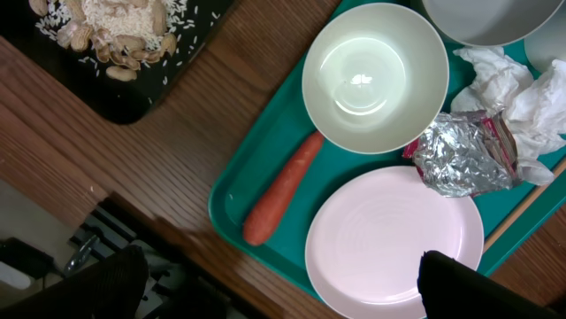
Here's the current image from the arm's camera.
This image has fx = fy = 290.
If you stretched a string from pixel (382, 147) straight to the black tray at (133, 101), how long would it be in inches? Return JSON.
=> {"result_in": 9.5}
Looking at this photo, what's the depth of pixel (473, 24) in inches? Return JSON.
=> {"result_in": 10.3}
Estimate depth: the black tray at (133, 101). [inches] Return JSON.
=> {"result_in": 11.0}
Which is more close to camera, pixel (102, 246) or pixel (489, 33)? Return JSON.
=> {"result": "pixel (489, 33)"}
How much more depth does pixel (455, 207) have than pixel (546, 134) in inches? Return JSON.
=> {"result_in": 1.7}
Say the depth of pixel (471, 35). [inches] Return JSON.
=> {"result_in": 10.2}
